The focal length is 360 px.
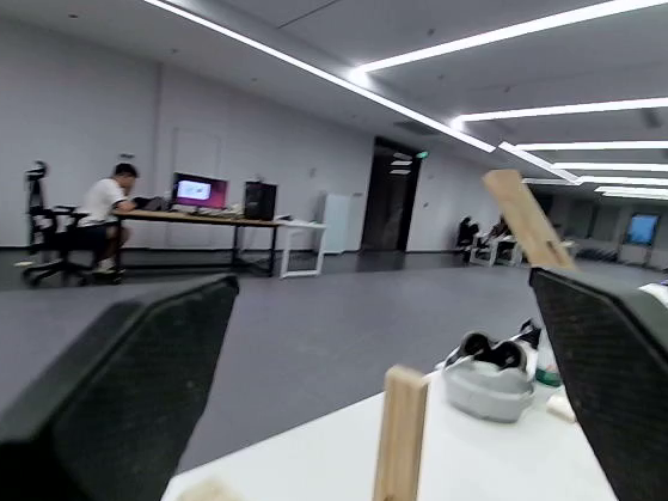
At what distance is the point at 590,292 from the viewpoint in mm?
67

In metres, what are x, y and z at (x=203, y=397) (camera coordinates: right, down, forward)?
(-0.029, 0.033, 0.082)

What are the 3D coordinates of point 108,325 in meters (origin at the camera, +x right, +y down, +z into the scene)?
(-0.038, 0.013, 0.063)

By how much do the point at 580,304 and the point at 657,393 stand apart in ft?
0.07

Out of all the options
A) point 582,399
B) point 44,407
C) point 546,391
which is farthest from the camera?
point 546,391

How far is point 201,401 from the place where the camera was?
0.08 meters

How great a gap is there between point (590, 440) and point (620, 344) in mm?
24

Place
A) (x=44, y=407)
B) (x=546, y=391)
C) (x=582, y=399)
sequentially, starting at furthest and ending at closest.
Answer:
(x=546, y=391), (x=582, y=399), (x=44, y=407)

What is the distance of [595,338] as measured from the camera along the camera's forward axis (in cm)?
6.6

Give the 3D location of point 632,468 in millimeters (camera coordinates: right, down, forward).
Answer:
(52, 38, 57)

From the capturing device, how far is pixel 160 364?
0.07m

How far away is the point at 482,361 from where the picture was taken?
708 mm

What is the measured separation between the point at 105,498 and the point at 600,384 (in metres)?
0.09

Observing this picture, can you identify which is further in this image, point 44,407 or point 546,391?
point 546,391

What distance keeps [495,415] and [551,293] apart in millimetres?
640

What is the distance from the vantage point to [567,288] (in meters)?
0.07

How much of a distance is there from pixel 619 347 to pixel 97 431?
0.279 feet

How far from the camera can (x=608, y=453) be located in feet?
0.21

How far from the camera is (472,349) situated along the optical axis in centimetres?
73.4

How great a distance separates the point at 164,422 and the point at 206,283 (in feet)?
0.10

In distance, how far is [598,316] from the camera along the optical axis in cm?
6.5

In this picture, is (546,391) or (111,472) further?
(546,391)
